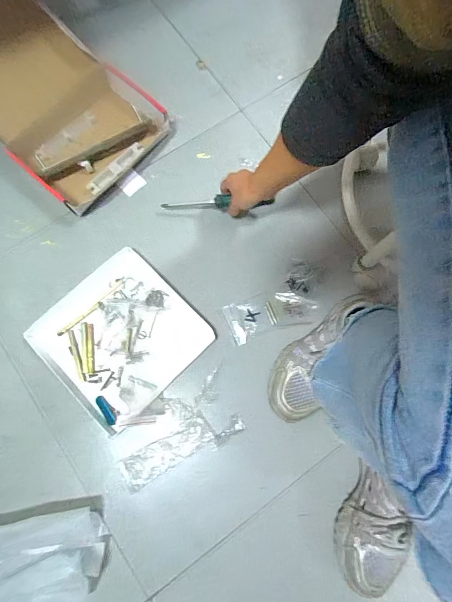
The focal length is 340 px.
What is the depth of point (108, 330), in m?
0.55
